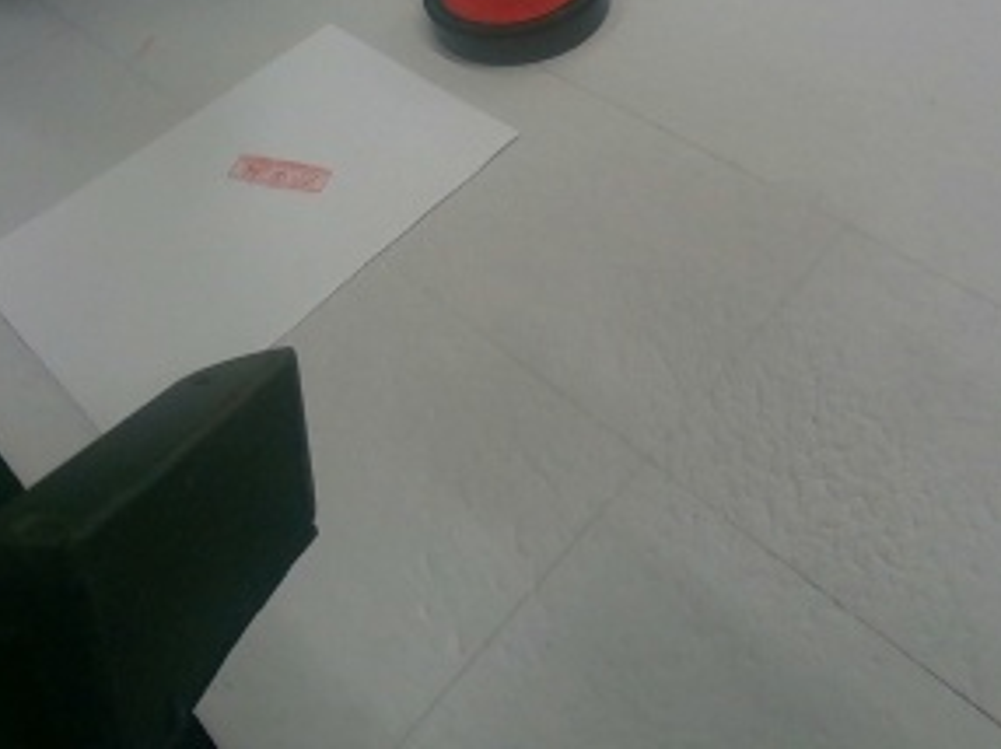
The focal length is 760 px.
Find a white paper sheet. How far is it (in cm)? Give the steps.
Pixel: (155, 281)
Edge pixels: (39, 354), (440, 92)
Apparent span = sqrt((440 - 39)^2 + (354 - 92)^2) = 479 px
True span ≈ 14.7 cm
Depth = focal length * true span / apparent span = 760 * 14.7 / 479 = 23.3 cm
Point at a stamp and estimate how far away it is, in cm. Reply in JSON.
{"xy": [257, 169], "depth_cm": 25.3}
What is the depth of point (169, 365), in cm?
21.3
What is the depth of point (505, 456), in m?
0.191
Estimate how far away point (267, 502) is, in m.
0.080
